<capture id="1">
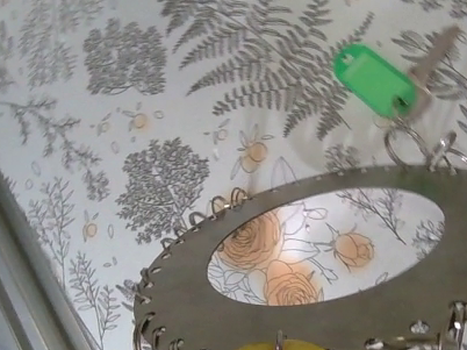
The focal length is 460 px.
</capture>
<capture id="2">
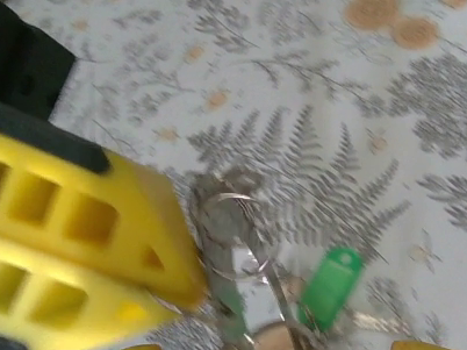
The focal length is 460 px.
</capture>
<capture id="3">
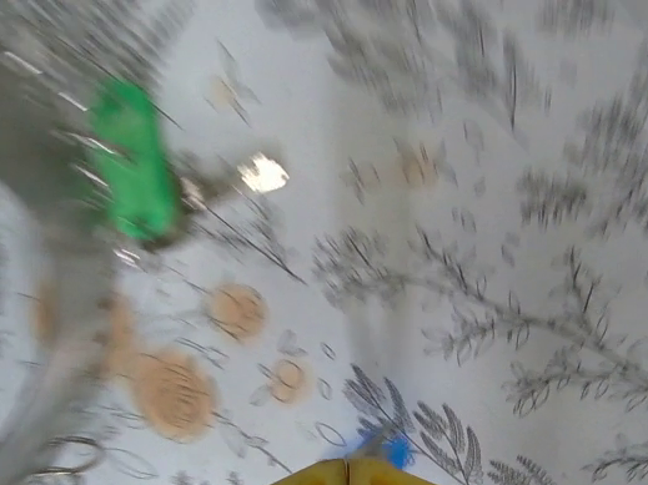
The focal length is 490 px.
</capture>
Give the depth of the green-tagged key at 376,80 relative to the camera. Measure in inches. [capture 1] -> About 8.6 in from the camera.
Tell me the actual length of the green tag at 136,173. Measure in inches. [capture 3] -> close to 2.0 in
